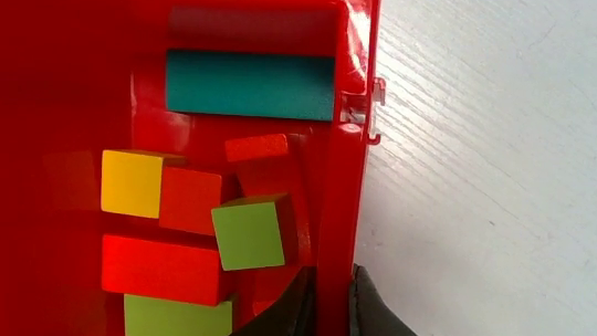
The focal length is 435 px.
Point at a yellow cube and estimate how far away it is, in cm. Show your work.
Position in the image: (131, 181)
Edges: (136, 215), (143, 151)
Apparent span = √((143 − 136)² + (215 − 151)²) = 64 px
True span ≈ 2.6 cm
Distance from the camera = focal length × true span ÷ apparent span = 435 × 2.6 ÷ 64 = 17.7 cm
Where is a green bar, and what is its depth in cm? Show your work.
Position in the image: (178, 323)
Edges: (124, 319), (232, 326)
Apparent span = √((232 − 124)² + (326 − 319)²) = 108 px
True span ≈ 4.6 cm
Distance from the camera = focal length × true span ÷ apparent span = 435 × 4.6 ÷ 108 = 18.5 cm
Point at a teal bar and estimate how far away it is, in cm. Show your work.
Position in the image: (251, 83)
Edges: (248, 117), (251, 54)
Apparent span = √((251 − 248)² + (117 − 54)²) = 63 px
True span ≈ 2.3 cm
Distance from the camera = focal length × true span ÷ apparent span = 435 × 2.3 ÷ 63 = 15.9 cm
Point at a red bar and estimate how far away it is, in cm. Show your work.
Position in the image: (160, 270)
Edges: (102, 261), (224, 279)
Apparent span = √((224 − 102)² + (279 − 261)²) = 123 px
True span ≈ 5.2 cm
Distance from the camera = focal length × true span ÷ apparent span = 435 × 5.2 ÷ 123 = 18.4 cm
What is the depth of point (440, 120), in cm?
20.1
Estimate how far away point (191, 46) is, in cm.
15.8
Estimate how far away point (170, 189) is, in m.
0.172
